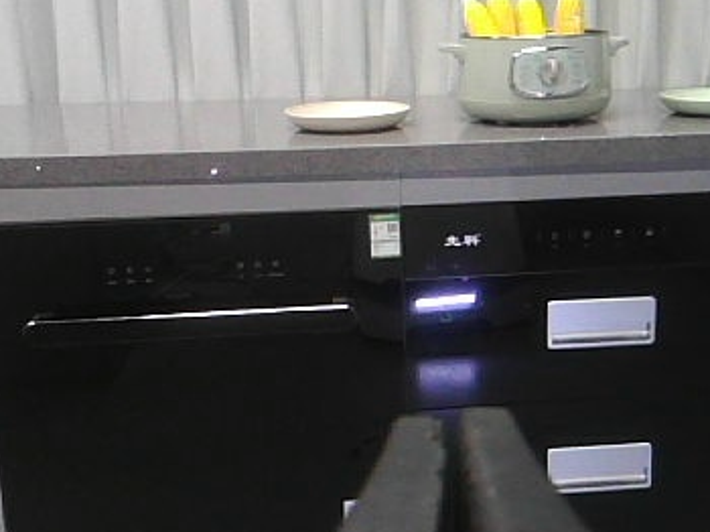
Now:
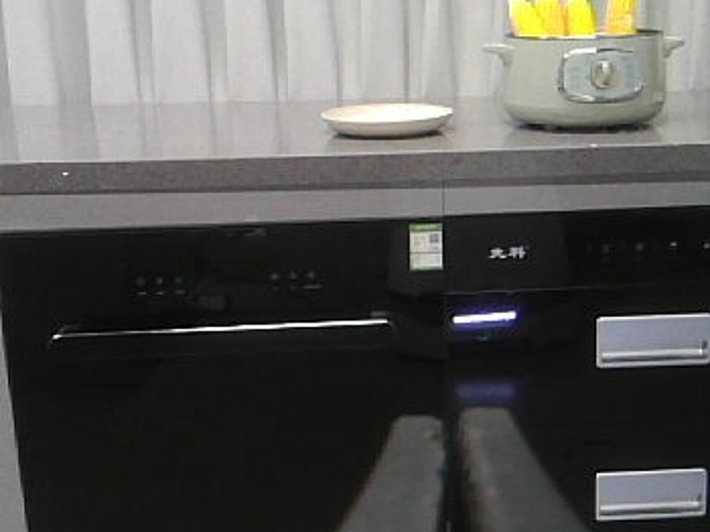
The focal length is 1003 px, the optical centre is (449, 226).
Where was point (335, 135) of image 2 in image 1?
[298, 130]
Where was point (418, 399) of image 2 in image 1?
[380, 379]
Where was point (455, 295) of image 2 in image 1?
[413, 281]
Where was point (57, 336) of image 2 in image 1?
[32, 323]
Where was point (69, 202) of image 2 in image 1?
[42, 194]
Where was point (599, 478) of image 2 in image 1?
[550, 453]
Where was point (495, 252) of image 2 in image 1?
[451, 240]
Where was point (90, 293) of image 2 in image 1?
[62, 282]
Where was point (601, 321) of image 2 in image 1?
[552, 305]
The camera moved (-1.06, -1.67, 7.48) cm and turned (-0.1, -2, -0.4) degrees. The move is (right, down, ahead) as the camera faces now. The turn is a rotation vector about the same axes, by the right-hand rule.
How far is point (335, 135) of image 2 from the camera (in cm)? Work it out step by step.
Same point in image 1: (298, 130)
Lens distortion: small
With the camera's turn undone = (298, 130) rotated by (0.1, 2, 0.4) degrees = (334, 128)
Disparity in y = 128 − 135 = -7 px, too small to triangulate
Depth by eye ≈ 146.3 cm
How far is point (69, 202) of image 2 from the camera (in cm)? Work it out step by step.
Same point in image 1: (42, 194)
Lens distortion: small
With the camera's turn undone = (42, 194) rotated by (0.1, 2, 0.4) degrees = (82, 190)
Disparity in x = 82 − 69 = 13 px
Pixels from centre = 82 − 449 = -367 px
Depth = (focal length × move right − pixels from centre × move ahead) / disparity = (1003 × (-1.06) − (-367) × 7.48) / 13 = (-1063.18 − (-2745.16)) / 13 = 1681.98 / 13 = 129.4 cm
